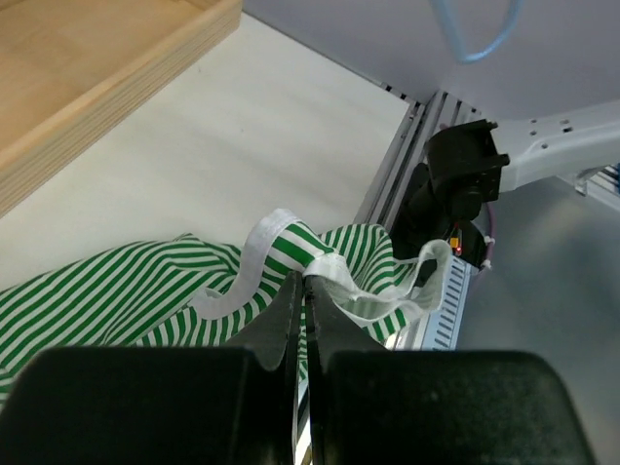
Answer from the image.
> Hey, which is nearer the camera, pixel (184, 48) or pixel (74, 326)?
Pixel (74, 326).
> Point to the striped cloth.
(126, 291)
